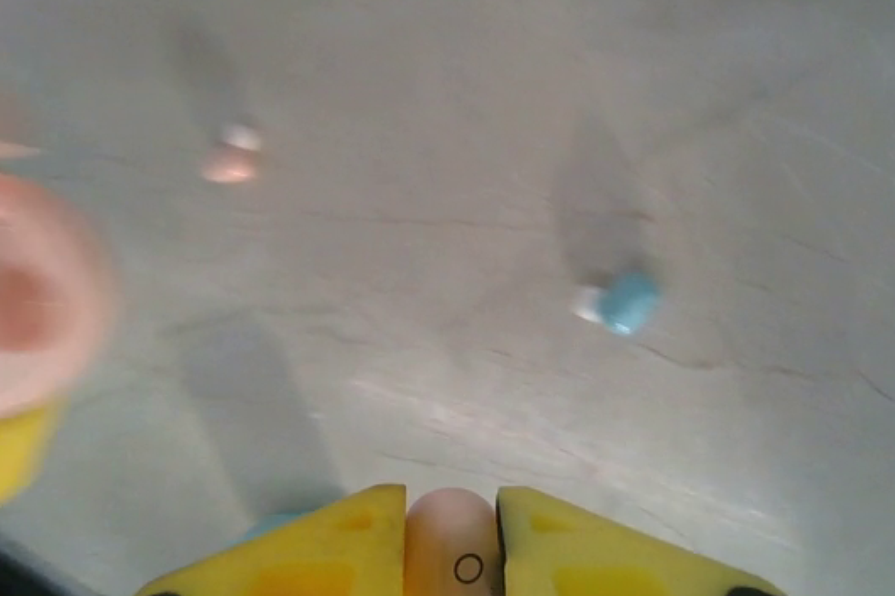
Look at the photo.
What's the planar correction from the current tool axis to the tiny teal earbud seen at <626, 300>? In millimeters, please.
59 millimeters to the right; 33 millimeters down
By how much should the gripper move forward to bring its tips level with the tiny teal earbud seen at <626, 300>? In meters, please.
~0.125 meters
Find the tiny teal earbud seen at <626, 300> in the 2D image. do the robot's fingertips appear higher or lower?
lower
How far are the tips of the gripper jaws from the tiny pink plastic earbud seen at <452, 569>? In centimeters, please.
~1.0 centimeters
